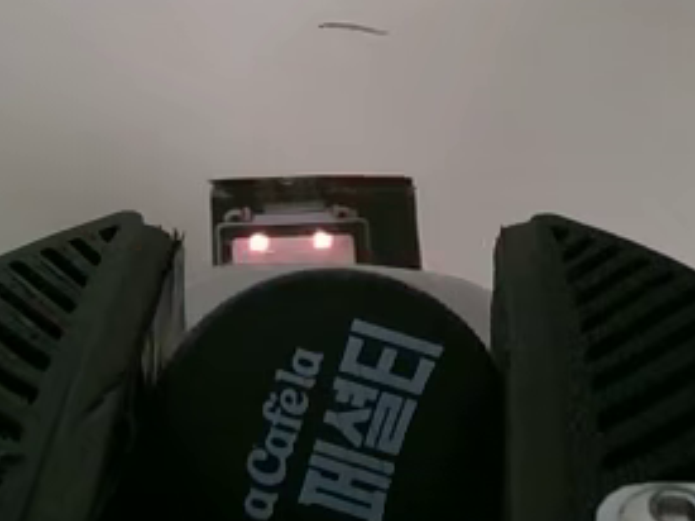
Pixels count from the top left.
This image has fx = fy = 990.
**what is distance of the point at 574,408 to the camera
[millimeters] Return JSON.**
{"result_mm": 88}

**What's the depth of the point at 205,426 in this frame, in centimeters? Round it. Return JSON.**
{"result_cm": 10}

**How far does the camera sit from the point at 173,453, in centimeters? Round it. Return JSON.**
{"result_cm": 10}

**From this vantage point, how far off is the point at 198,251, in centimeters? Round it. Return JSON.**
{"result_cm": 34}

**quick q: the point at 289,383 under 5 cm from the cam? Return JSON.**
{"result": false}

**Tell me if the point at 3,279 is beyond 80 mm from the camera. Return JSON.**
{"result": true}

